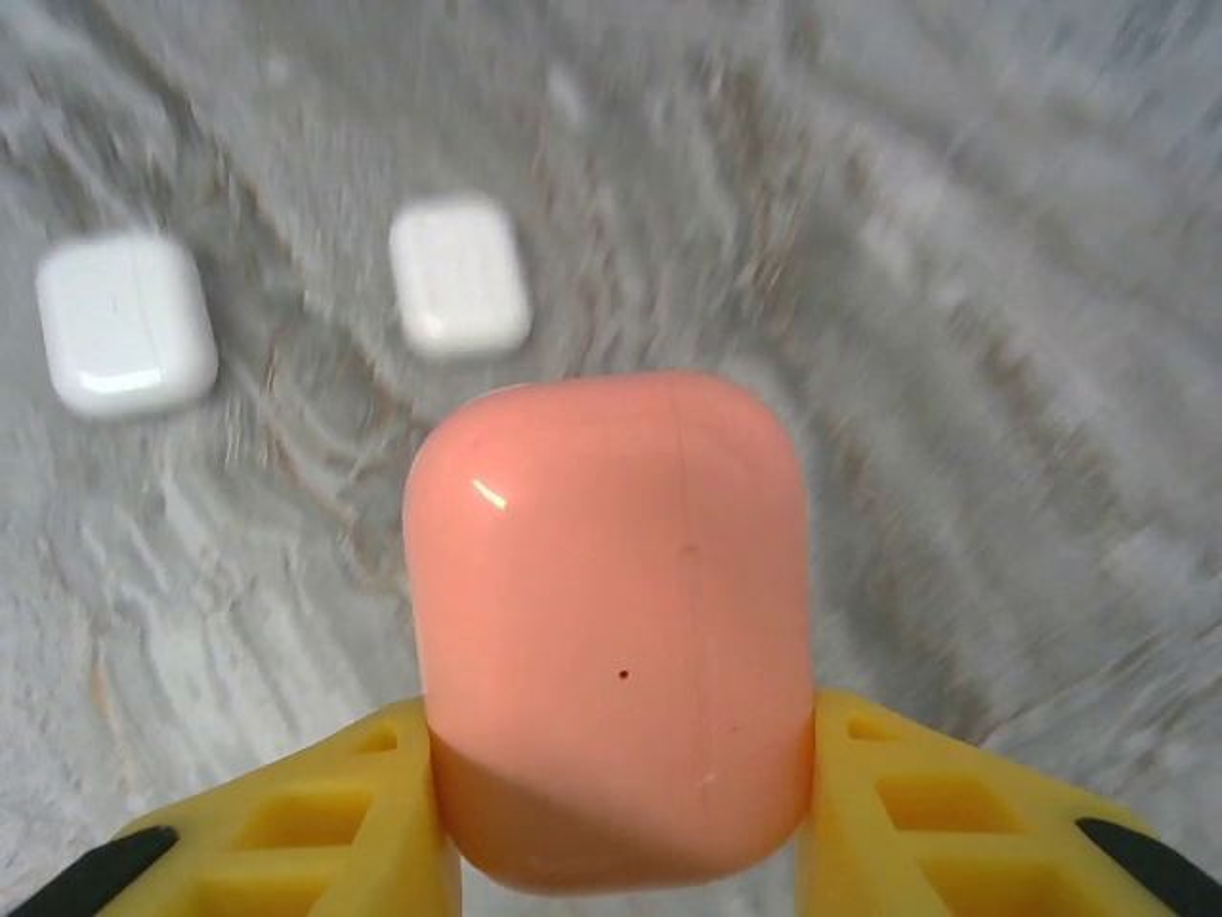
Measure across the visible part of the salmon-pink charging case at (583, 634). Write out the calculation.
True span ≈ 4.2 cm
Endpoints: (419, 647), (806, 618)
Span in pixels = sqrt((806 - 419)^2 + (647 - 618)^2) = 388 px
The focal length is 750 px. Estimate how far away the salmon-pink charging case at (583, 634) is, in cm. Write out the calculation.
Distance = focal length * true span / span in pixels = 750 * 4.2 / 388 = 8.1 cm
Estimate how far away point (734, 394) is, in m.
0.08
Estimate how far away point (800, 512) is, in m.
0.08
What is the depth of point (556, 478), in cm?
7.5
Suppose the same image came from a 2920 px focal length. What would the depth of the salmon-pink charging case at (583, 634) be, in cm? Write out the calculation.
Distance = focal length * true span / span in pixels = 2920 * 4.2 / 388 = 31.6 cm
